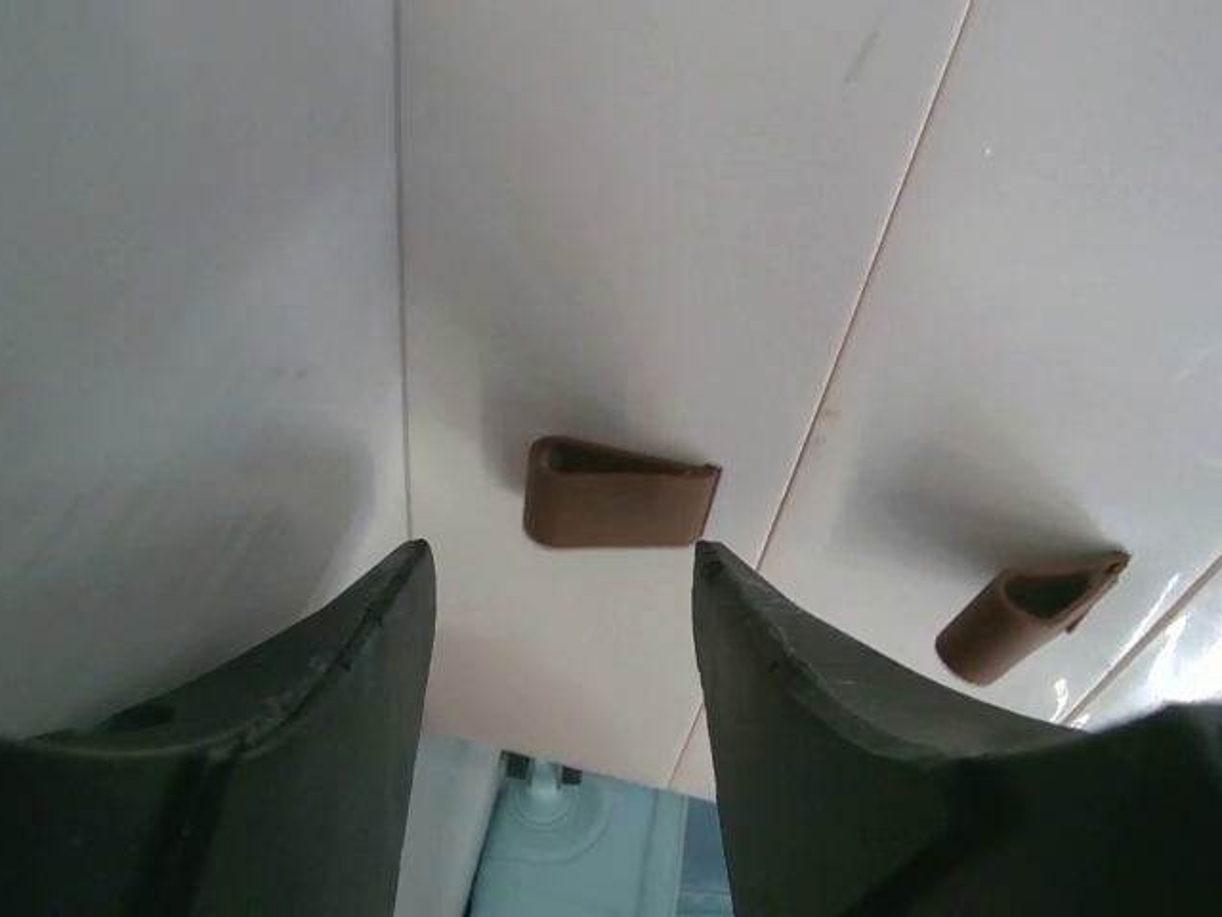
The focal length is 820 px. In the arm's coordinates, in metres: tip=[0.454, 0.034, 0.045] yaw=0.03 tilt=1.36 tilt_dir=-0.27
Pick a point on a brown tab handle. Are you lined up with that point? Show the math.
Brown tab handle: at (615, 497)
Where the gripper would land if lowered vertically: (562, 559)
Gap right in the image ≈ 0.015 m
Gap up in the image ≈ -0.002 m
Image right, in the arm's axes = (cos(yaw), sin(yaw)) = (cos(0.03), sin(0.03)) = (1.000, 0.030)
Image up, in the arm's axes = (-sin(yaw), cos(yaw)) = (-0.030, 1.000)
Move = gap right * image right + gap up * image up = 0.015 * (1.000, 0.030) + (-0.002) * (-0.030, 1.000) = (0.015, -0.002) m
Goal = tip + move = (0.454, 0.034) + (0.015, -0.002) = (0.469, 0.032) m
Distance to move = sqrt(0.015^2 + (-0.002)^2) = 0.015 m
Lined up (within 0.02 m)? 0.015 < 0.02, so yes
